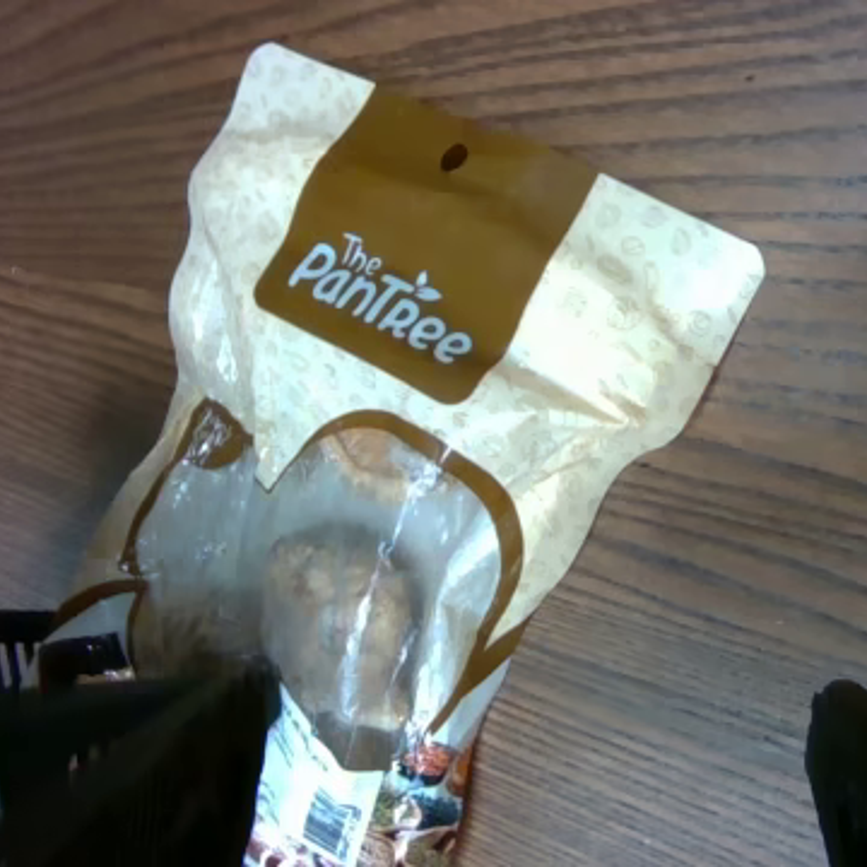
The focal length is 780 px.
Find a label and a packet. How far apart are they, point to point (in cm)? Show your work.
Label: pixel (400, 275), depth ≈ 19.3 cm
Packet: pixel (456, 311), depth ≈ 18.7 cm
Gap across the image ≈ 1.7 cm
Depth gap = 19.3 - 18.7 = 0.6 cm
Total distance = √(gap across the image² + depth gap²) = √(1.7² + 0.6²) = 1.8 cm
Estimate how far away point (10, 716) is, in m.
0.156
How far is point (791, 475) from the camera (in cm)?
17.7
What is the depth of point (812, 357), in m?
0.172
